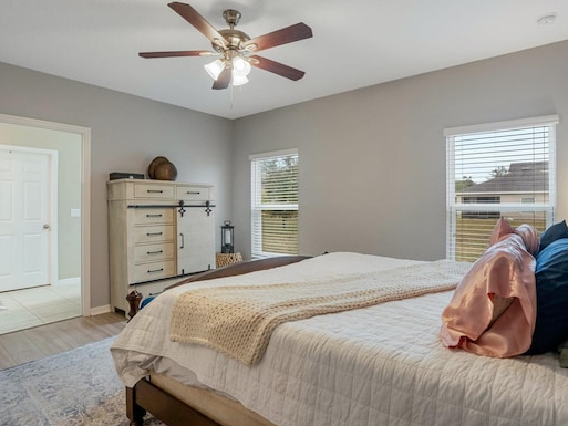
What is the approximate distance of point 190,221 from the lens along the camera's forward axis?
4.41 meters

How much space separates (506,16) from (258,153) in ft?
11.1

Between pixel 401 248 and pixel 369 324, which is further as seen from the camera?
pixel 401 248

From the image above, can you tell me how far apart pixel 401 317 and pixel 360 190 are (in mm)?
2794

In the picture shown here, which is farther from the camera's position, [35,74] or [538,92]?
[35,74]

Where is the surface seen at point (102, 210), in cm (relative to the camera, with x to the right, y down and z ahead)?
(-204, -3, 412)

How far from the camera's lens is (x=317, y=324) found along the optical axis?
1.35 meters

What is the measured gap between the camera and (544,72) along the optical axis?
2.96 m

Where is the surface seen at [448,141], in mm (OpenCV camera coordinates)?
(1648, -718, 3498)

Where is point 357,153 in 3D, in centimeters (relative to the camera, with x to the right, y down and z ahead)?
(86, -70, 415)

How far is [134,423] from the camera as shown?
199 centimetres

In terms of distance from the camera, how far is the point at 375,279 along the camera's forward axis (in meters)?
2.10

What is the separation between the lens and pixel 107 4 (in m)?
2.42

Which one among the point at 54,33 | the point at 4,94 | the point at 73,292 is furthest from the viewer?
the point at 73,292

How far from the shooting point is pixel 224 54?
8.22ft

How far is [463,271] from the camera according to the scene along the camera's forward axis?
2.29 m

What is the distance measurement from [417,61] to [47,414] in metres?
3.87

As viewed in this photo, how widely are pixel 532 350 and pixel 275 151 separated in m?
4.22

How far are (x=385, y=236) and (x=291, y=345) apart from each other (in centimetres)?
286

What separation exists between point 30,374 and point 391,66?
3938mm

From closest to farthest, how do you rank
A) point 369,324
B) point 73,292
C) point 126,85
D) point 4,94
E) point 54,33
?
point 369,324 → point 54,33 → point 4,94 → point 126,85 → point 73,292

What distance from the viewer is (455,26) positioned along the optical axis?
2631mm

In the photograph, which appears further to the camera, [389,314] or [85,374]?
[85,374]
